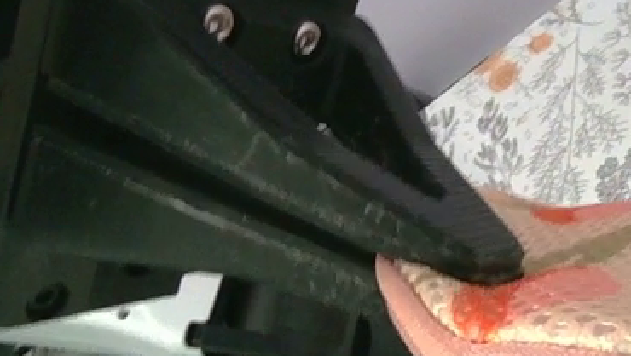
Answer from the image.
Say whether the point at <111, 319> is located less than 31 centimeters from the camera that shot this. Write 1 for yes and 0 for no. 0
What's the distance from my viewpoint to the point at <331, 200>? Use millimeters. Approx. 108 millimeters.
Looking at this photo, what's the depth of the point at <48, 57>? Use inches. Approx. 5.0 inches.
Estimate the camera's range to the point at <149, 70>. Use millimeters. Approx. 118 millimeters.
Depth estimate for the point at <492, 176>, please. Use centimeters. Approx. 51.6 centimeters.
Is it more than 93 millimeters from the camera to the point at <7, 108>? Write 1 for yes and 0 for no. 1
